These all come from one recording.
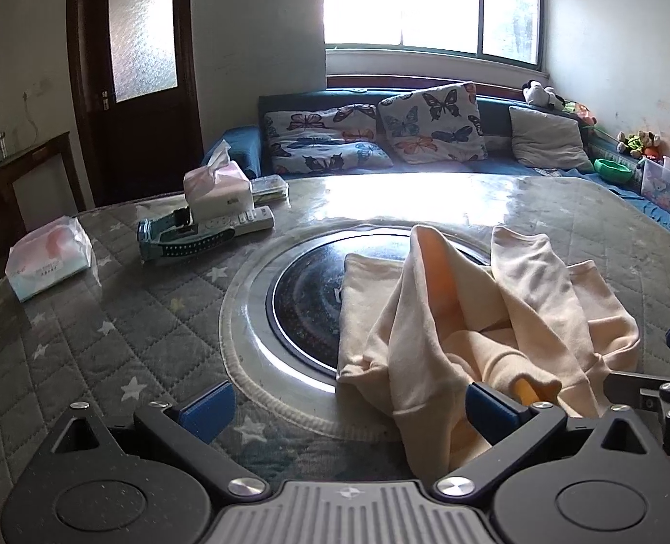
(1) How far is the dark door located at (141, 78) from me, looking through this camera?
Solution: It's roughly 2.12 m from the lens.
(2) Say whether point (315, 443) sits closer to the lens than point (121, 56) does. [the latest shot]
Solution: yes
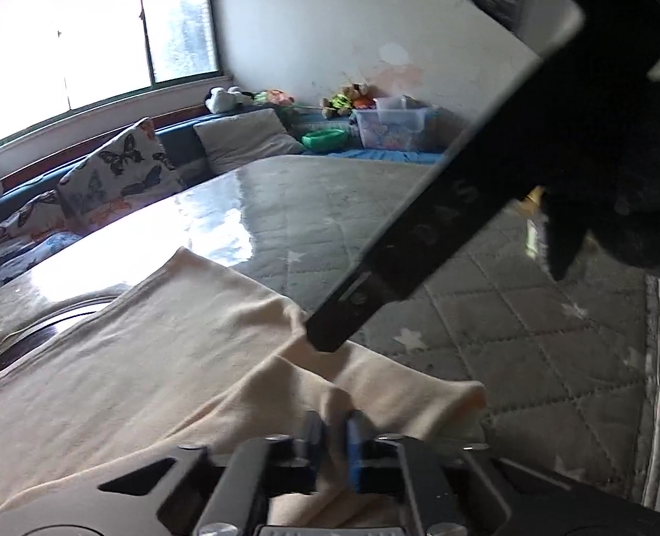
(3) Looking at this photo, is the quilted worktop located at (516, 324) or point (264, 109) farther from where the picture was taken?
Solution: Farther: point (264, 109)
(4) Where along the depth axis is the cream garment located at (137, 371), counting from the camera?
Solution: Estimated at 0.23 m.
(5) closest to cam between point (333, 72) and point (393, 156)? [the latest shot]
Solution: Point (393, 156) is closer to the camera.
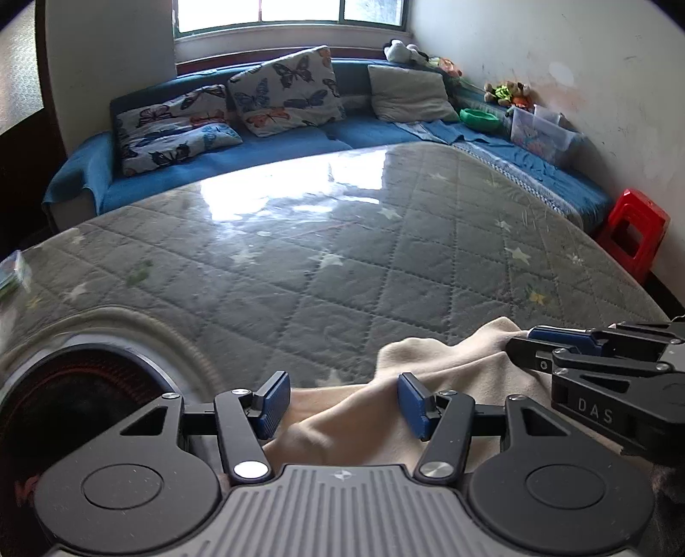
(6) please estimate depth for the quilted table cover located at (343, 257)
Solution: 0.29 m.
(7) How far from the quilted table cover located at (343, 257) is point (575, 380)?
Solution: Estimated: 0.22 m.
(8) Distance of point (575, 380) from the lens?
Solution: 0.11 m from the camera.
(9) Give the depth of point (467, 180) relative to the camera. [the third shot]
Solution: Point (467, 180) sits about 0.42 m away.
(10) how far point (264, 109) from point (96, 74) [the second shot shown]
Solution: They're about 1.45 m apart.
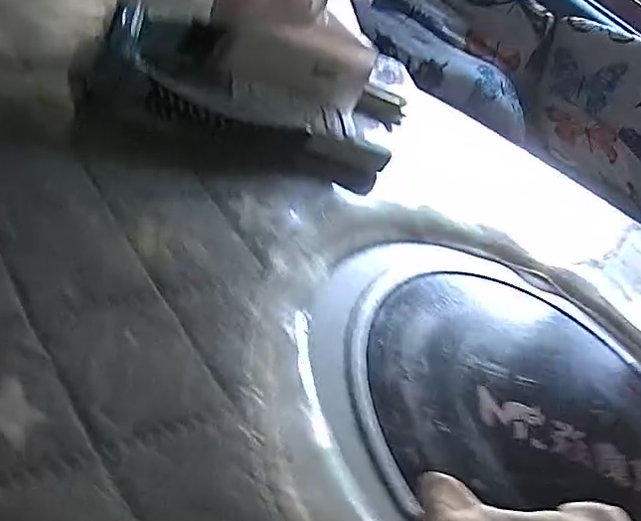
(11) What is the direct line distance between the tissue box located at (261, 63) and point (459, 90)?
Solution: About 1.43 m apart.
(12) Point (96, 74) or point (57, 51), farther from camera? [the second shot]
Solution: Point (96, 74), it's more distant.
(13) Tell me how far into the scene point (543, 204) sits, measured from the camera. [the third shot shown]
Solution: I'd estimate 0.39 m.
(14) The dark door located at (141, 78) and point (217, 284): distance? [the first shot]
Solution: Around 2.67 m, point to point.
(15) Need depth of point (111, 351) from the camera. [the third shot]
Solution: Looks like 0.20 m.
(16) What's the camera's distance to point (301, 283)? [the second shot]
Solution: I'd say 0.31 m.
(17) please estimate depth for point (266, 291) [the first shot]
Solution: Around 0.35 m.
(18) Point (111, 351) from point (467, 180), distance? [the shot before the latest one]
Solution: I'd say 0.48 m.
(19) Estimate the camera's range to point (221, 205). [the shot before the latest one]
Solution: Around 0.35 m.
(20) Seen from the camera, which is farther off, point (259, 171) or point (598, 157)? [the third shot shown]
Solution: I think point (598, 157).
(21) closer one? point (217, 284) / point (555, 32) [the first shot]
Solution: That's point (217, 284).
